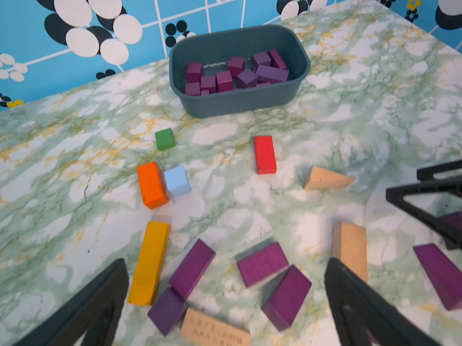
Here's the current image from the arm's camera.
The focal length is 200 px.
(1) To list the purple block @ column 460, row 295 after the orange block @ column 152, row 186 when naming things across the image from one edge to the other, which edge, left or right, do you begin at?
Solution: left
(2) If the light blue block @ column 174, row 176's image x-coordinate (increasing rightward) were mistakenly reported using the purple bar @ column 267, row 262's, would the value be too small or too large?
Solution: too large
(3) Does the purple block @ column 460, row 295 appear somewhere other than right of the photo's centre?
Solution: no
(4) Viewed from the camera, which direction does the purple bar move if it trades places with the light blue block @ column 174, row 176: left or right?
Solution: left
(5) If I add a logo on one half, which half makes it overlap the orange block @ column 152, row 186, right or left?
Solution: left
